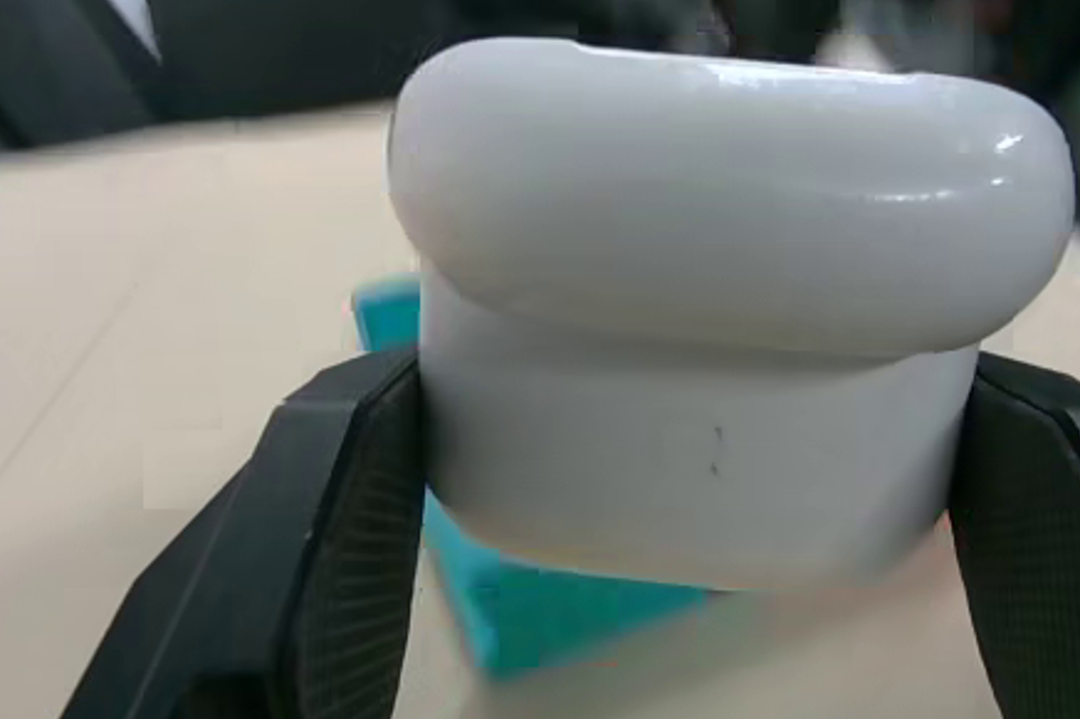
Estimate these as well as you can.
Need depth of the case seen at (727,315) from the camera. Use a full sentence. The range from the camera to the case seen at (727,315) is 77 mm.
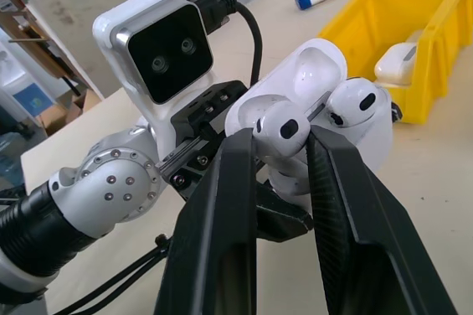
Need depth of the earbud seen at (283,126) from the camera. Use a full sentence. The range from the camera to the earbud seen at (283,126) is 98 mm.
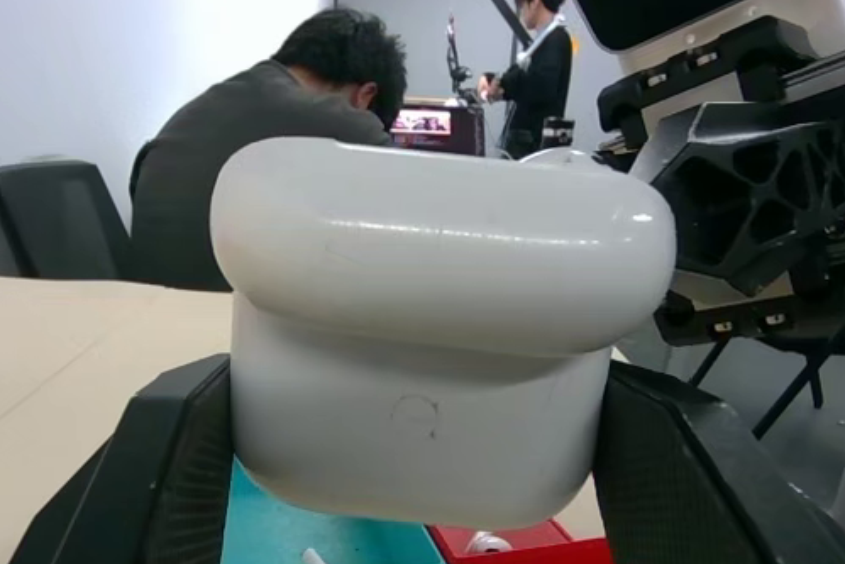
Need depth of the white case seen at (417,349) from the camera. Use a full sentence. The range from the camera to the white case seen at (417,349) is 82 mm.
